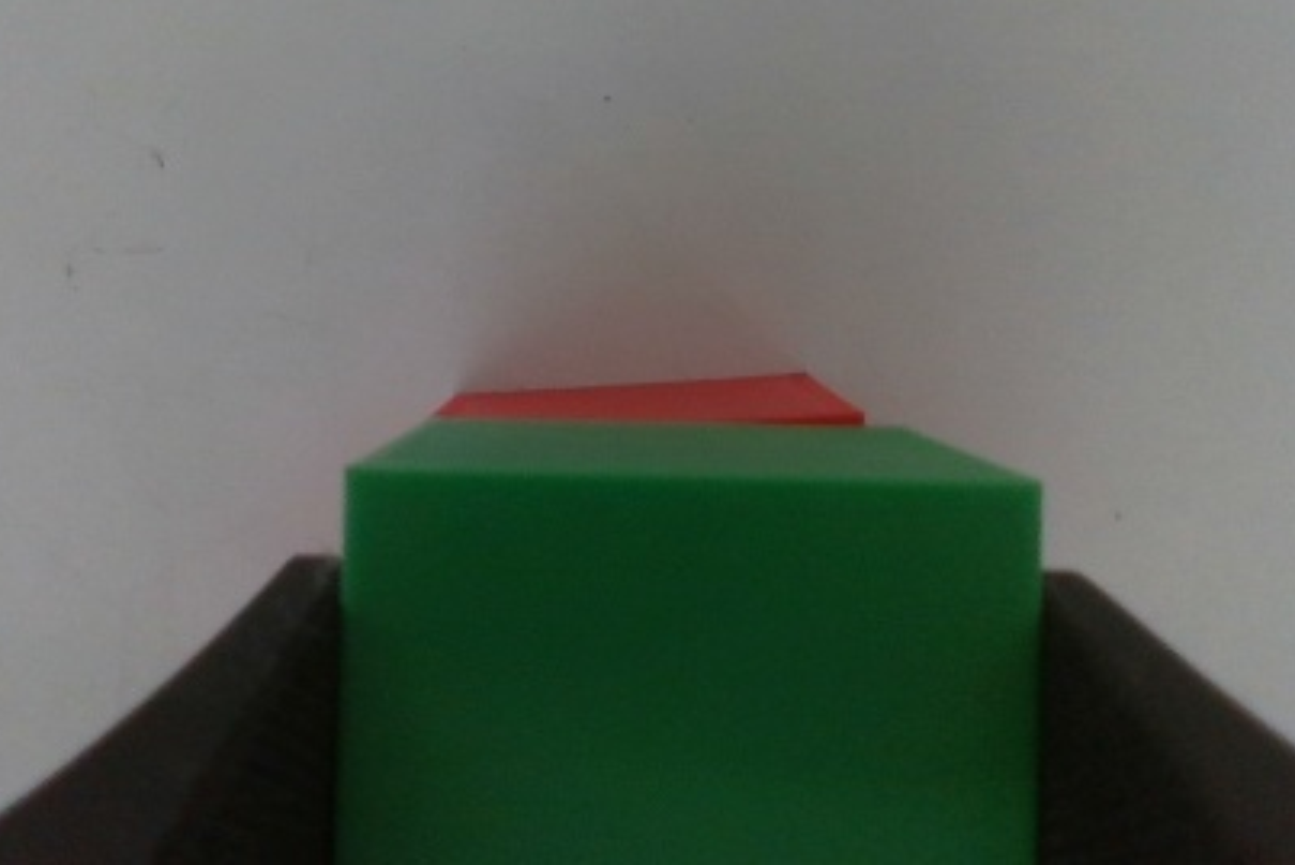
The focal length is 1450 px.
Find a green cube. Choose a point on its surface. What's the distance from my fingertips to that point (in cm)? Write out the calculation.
Where the fingertips would meet: at (676, 673), depth ≈ 11.9 cm
Green cube: at (692, 622), depth ≈ 10.9 cm
Ahead = object depth − fingertip depth = 10.9 − 11.9 = -1.0 cm
Right of the fingertips ≈ 0.1 cm
Down from the fingertips ≈ -0.6 cm
Distance = √(ahead² + right² + down²) = √((-1.0)² + 0.1² + (-0.6)²) = 1.2 cm
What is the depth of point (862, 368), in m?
0.201
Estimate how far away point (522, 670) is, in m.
0.109
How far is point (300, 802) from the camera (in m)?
0.100
